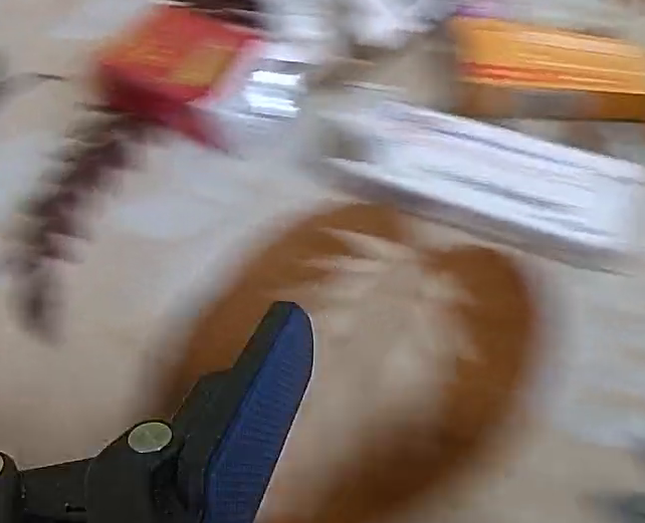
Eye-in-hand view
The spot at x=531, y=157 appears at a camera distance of 9.1 inches.
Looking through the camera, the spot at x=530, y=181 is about 8.8 inches away.
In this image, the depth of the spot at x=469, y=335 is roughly 7.8 inches.
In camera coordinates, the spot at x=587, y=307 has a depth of 8.0 inches.
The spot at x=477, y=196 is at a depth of 8.8 inches.
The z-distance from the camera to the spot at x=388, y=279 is 8.4 inches.
